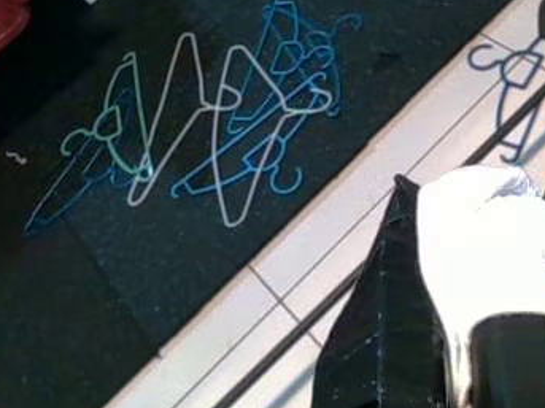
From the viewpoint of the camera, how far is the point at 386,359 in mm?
70

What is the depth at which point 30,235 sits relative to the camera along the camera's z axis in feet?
3.775

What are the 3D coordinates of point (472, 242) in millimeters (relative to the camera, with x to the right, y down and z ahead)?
(24, 5, 76)

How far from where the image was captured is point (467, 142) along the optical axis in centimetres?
91.6

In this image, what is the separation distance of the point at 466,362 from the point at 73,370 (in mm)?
1005

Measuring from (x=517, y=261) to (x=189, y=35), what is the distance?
3.974 feet

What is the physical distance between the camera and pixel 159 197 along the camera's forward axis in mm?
1081

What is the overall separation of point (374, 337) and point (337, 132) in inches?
37.09

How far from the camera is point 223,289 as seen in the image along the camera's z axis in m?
0.971

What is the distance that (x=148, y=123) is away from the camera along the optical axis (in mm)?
1165

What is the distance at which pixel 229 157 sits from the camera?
1063 millimetres

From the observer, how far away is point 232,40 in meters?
1.178

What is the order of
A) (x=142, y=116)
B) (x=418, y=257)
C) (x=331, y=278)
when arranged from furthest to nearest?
(x=142, y=116)
(x=331, y=278)
(x=418, y=257)

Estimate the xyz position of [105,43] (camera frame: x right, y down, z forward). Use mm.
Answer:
(-323, -316, 1304)

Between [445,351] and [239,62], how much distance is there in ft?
3.645

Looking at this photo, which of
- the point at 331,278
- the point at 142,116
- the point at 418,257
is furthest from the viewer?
the point at 142,116

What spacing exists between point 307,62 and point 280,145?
16.1cm

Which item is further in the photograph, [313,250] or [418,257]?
[313,250]

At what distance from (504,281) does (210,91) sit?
3.609 feet

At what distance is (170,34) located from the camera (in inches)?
49.04

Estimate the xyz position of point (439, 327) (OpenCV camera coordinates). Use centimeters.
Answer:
(1.9, 1.4, 7.2)

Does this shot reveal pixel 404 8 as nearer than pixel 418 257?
No
